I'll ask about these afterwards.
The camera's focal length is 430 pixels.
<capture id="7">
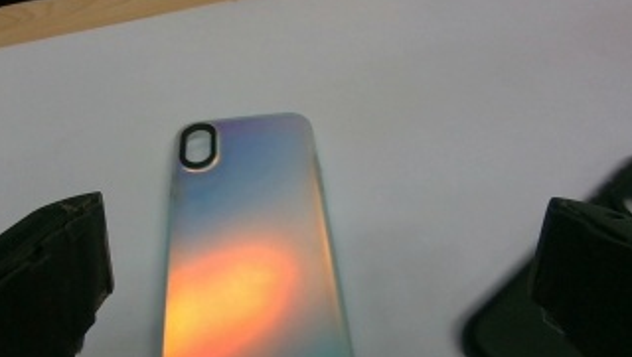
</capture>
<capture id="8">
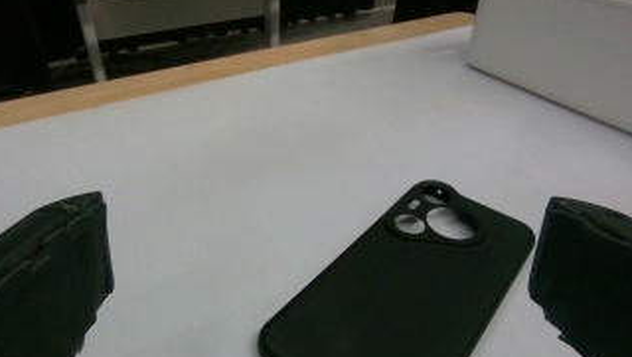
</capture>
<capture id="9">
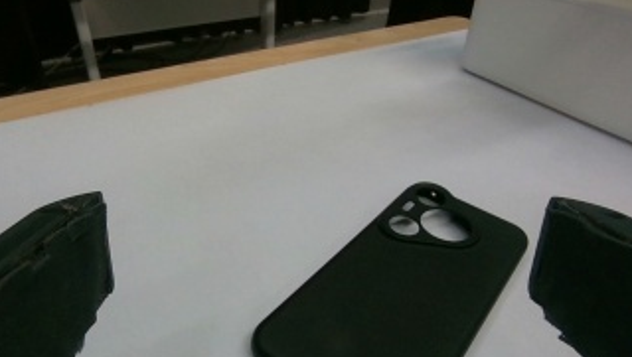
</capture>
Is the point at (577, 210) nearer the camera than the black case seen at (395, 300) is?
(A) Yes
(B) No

(A) Yes

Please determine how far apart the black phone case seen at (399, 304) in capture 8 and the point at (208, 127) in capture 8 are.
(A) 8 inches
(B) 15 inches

(A) 8 inches

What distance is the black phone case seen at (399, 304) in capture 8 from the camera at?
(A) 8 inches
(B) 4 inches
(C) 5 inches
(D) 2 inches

(A) 8 inches

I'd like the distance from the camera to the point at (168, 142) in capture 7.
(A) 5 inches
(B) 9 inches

(B) 9 inches

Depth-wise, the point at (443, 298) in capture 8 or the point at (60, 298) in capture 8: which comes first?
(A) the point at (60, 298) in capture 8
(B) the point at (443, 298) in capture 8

(A) the point at (60, 298) in capture 8

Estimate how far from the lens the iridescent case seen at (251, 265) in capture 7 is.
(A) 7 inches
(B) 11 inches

(A) 7 inches

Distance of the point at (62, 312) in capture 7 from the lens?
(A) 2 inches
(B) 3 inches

(B) 3 inches

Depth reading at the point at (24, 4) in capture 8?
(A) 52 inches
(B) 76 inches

(A) 52 inches

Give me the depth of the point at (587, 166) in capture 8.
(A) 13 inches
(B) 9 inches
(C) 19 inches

(A) 13 inches

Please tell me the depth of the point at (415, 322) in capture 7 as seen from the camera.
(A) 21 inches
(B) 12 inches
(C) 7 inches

(C) 7 inches

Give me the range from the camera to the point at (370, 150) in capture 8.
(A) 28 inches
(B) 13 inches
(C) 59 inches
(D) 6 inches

(B) 13 inches

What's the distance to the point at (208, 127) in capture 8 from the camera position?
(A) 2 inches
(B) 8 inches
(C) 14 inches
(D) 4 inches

(C) 14 inches

